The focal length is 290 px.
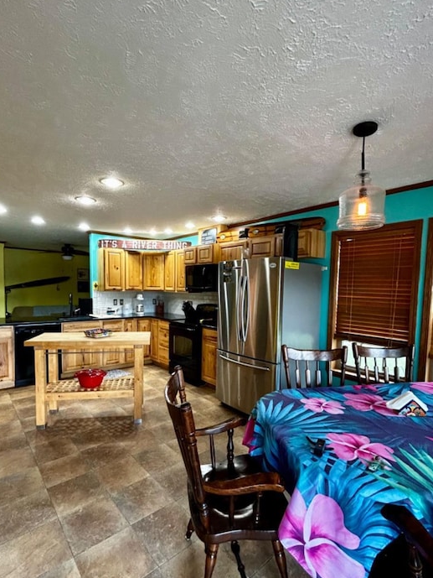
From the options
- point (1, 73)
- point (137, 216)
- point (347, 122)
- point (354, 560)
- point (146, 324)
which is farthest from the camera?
point (146, 324)

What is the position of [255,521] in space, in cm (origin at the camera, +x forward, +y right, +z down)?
(119, 17, 101)

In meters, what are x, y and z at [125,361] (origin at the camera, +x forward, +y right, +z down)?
(5.08, -1.67, 1.33)

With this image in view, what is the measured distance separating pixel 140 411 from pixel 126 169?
7.85 feet

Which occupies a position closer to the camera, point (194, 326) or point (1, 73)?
point (1, 73)

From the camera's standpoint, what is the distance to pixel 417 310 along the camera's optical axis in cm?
282

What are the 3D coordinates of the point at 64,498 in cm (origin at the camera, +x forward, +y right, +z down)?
(185, -106, 145)

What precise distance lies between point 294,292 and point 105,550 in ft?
8.61

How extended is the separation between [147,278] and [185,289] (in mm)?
1124

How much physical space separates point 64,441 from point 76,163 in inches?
98.0

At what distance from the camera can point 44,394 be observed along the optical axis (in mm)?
2797

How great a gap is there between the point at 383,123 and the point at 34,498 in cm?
328

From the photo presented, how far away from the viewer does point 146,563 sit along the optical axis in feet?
4.68

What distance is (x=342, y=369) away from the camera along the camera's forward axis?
7.25ft

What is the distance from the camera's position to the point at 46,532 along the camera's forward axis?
158cm

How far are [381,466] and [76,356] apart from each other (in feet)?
15.0

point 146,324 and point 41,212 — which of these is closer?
point 41,212

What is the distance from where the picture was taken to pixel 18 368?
4.01 metres

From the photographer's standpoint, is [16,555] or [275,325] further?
[275,325]

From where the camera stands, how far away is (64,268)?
28.3ft

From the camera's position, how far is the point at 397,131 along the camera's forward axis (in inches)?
74.4

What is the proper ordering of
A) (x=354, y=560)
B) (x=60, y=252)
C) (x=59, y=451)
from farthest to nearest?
(x=60, y=252) → (x=59, y=451) → (x=354, y=560)

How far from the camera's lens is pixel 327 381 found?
9.93 ft
